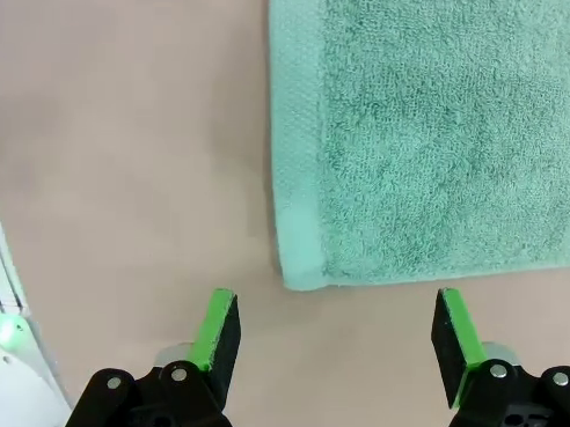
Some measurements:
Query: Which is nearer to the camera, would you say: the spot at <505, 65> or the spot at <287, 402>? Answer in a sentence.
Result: The nearer one is the spot at <505, 65>.
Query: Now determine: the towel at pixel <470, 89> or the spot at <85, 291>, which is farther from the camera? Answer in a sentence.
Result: The farther one is the spot at <85, 291>.
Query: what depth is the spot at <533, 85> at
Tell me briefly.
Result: Depth: 0.144 m.
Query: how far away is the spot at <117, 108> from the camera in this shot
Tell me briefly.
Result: Around 0.150 m.
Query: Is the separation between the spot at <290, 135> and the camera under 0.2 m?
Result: yes
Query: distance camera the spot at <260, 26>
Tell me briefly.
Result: Around 0.138 m.
